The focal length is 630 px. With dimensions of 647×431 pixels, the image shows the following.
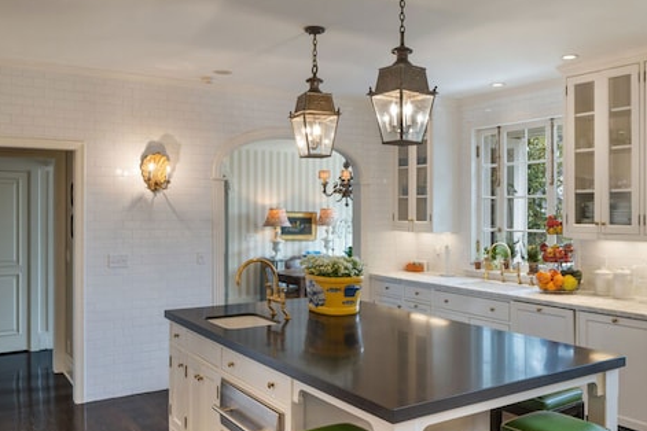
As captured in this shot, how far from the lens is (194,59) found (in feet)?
16.1

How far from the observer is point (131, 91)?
548 cm

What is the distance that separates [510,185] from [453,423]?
356 centimetres

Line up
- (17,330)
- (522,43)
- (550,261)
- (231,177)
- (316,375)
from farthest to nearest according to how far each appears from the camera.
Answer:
1. (231,177)
2. (17,330)
3. (550,261)
4. (522,43)
5. (316,375)

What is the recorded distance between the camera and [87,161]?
17.4 ft

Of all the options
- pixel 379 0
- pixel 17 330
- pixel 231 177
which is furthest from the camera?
pixel 231 177

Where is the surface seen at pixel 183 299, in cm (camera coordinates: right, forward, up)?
(-124, 571, -76)

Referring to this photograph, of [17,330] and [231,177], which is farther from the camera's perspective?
[231,177]

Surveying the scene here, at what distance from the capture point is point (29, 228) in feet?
23.5

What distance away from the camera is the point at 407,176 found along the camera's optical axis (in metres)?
6.61

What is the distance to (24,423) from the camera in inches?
185

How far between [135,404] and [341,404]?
11.3 ft

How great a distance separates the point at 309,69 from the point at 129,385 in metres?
3.05

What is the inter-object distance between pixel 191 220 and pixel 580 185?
3.31 metres

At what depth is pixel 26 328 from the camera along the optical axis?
7.16m

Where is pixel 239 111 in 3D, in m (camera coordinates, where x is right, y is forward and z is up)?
(-0.77, 5.97, 0.96)

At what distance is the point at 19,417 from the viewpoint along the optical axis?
482 centimetres

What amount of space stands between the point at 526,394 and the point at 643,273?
285 cm

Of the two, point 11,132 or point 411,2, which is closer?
point 411,2

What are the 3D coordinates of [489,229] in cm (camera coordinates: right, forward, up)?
(166, 621, -14)

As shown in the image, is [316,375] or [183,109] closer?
[316,375]

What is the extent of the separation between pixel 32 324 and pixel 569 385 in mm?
6320

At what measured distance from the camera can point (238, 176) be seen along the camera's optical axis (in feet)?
28.9
